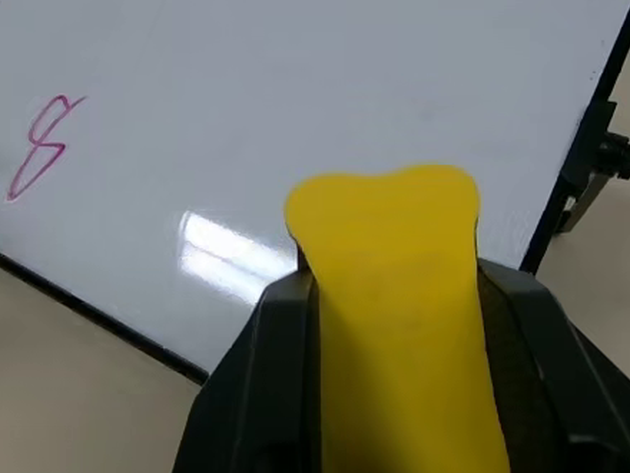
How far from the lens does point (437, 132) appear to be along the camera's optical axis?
0.646ft

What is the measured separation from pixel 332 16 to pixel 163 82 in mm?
73

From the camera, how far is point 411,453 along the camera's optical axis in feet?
0.268

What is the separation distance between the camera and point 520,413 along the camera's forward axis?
0.237ft

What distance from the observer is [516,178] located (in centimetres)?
18.5

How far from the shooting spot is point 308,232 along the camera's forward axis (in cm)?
10.1

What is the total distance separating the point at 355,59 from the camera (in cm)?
21.5

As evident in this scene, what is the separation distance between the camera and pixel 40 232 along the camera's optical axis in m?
0.220

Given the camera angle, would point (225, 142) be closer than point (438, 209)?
No

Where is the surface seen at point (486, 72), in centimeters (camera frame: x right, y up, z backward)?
(6.2, 5.9, -20.0)

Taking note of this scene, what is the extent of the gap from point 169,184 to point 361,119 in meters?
0.076

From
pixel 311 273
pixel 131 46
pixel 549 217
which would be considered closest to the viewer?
pixel 311 273

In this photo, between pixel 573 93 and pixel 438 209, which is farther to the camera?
pixel 573 93

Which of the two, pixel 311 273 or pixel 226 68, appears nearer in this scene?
pixel 311 273

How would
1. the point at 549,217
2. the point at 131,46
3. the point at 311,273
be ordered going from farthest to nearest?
the point at 131,46 > the point at 549,217 > the point at 311,273

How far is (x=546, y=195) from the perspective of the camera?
181 millimetres

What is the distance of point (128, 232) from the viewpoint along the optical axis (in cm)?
21.1

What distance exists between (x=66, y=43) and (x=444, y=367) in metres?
0.236

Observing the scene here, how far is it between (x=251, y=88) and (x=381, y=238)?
0.464ft

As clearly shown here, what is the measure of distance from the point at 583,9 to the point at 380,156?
93 millimetres

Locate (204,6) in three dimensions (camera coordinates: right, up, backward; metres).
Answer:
(-0.047, 0.098, -0.241)

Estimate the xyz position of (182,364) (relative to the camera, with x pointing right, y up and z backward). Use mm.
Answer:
(-43, -42, -188)
